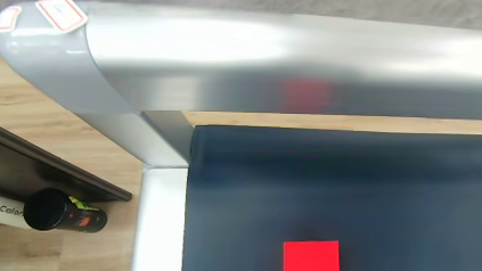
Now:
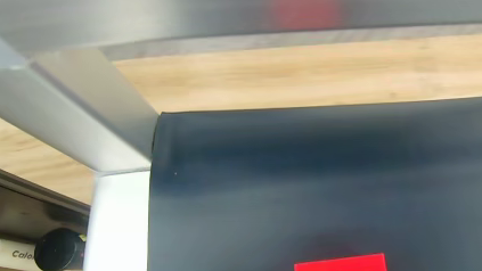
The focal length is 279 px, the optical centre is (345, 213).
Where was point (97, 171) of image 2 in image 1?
[146, 164]
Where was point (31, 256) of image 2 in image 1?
[19, 213]
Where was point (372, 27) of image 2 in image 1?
[346, 113]
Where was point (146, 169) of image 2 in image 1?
[184, 167]
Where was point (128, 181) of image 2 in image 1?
[170, 175]
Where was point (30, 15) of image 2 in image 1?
[152, 92]
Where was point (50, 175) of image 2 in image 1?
[38, 133]
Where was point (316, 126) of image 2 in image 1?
[309, 147]
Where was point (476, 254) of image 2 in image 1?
[408, 248]
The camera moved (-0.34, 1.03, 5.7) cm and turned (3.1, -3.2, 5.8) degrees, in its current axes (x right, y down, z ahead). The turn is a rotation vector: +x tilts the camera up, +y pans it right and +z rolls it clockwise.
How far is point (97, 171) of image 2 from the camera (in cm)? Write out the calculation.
In image 1: (146, 164)
Lens distortion: small
Corrected for the turn = (146, 164) rotated by (-3.1, 3.2, -5.8) degrees = (167, 200)
Shift in x = 167 - 97 = 70 px
Pixels from centre = 167 - 345 = -178 px
Depth = (focal length · move right - pixels from centre · move ahead) / shift = (279 · (-0.34) - (-178) · 5.7) / 70 = (-94.86 - (-1014.6)) / 70 = 919.74 / 70 = 13.1 cm
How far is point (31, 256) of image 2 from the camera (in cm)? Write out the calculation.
In image 1: (19, 213)
Lens distortion: too large to triangulate
Depth ≈ 69.9 cm
